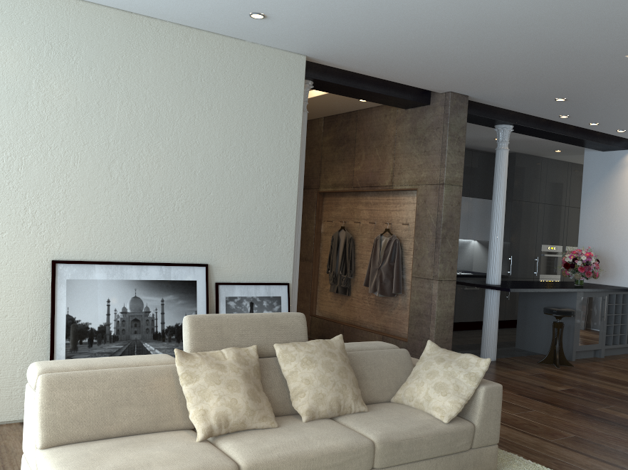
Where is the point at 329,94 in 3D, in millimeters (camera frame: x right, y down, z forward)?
(173, -1577, 7118)

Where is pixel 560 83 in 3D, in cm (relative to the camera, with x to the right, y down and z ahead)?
(233, -143, 594)

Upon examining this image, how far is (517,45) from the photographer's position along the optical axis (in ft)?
16.1

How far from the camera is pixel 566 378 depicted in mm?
6923

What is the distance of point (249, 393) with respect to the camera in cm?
334

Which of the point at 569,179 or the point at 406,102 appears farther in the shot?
the point at 569,179

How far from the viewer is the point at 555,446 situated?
4.55 meters

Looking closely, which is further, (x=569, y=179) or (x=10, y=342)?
(x=569, y=179)

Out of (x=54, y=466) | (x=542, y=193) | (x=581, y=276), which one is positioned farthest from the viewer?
(x=542, y=193)

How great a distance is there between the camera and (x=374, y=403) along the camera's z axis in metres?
3.99

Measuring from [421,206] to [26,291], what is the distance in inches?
159

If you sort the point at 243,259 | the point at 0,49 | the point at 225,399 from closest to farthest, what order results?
the point at 225,399
the point at 0,49
the point at 243,259

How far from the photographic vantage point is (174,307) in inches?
194

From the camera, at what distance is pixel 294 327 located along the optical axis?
12.7 ft

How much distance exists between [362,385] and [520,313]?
5.40m

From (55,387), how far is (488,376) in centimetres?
497

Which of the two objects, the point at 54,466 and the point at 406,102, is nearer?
the point at 54,466

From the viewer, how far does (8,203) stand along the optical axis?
433 cm

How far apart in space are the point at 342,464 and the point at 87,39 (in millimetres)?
3406

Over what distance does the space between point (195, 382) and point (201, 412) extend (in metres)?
0.16

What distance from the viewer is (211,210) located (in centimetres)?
514

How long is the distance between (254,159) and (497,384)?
269 cm

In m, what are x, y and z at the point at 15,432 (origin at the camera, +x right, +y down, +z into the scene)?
(-1.98, 1.31, 4.20)
